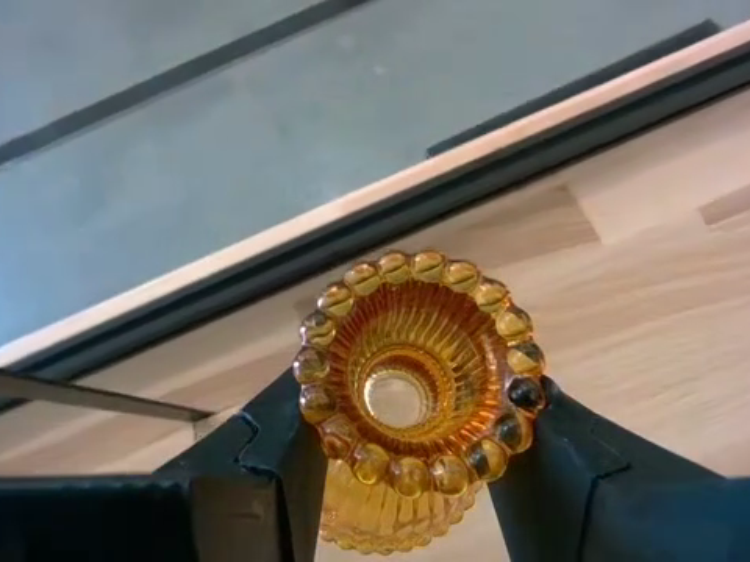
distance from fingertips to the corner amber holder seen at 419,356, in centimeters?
About 1.9 centimeters.
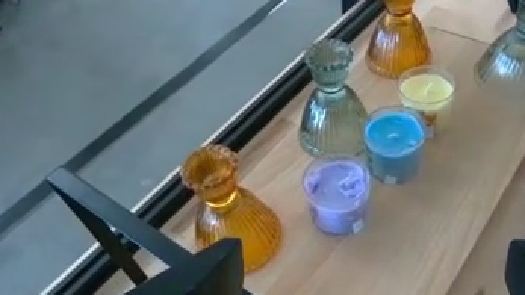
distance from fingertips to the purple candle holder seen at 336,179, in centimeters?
About 27.0 centimeters.
